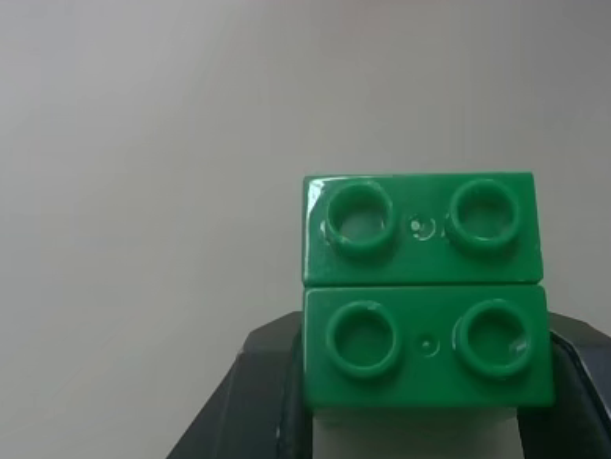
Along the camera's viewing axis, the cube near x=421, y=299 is 8.3 cm out.
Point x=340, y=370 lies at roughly 7.9 cm from the camera.
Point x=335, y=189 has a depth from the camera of 8.9 cm.
